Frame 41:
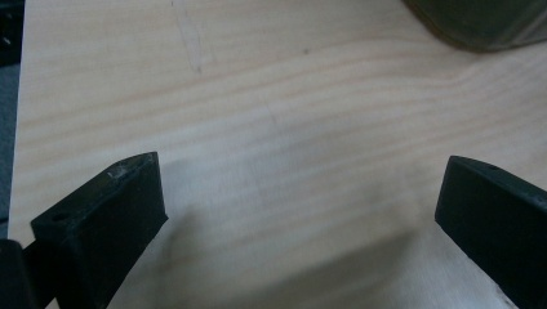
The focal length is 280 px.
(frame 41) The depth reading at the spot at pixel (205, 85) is 0.13 meters.
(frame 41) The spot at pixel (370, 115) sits 0.13 meters from the camera.
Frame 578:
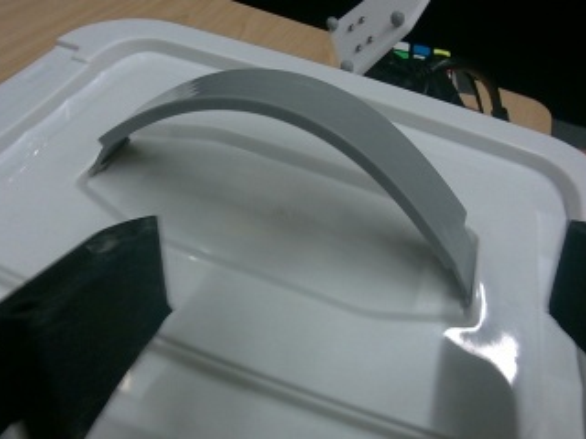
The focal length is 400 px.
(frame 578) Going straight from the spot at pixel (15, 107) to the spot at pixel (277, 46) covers 0.32 meters.
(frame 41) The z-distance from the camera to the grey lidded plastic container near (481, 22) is 0.13 meters.
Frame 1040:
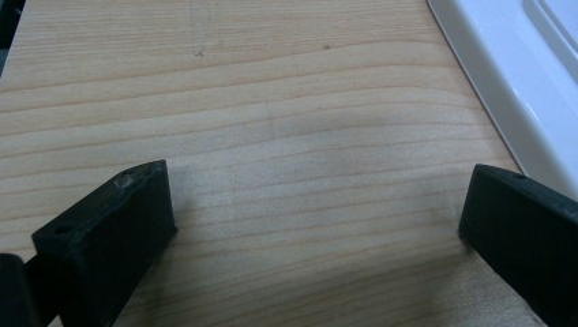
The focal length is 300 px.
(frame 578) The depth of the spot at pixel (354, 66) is 0.21 meters.
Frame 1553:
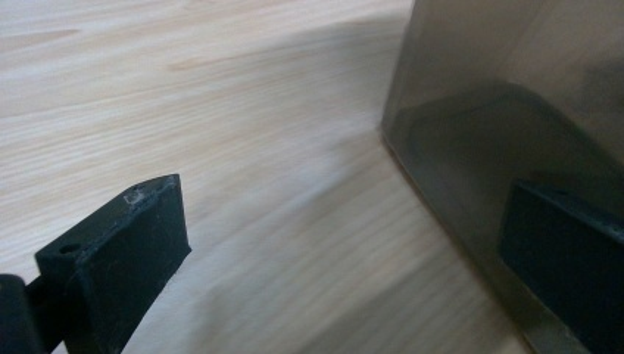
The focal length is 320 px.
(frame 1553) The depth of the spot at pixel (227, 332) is 0.11 meters.
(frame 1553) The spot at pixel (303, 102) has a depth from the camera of 0.17 meters.
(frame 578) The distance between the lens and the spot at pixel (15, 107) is 0.16 meters.
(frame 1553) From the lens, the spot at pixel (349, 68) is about 0.20 meters away.
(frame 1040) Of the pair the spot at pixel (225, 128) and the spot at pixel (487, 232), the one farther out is the spot at pixel (225, 128).
